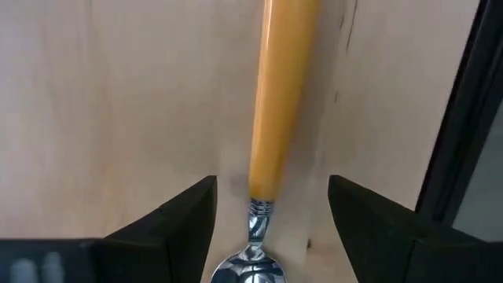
gripper-frame vertical shift to the spoon at 274,134 ... 2 centimetres up.
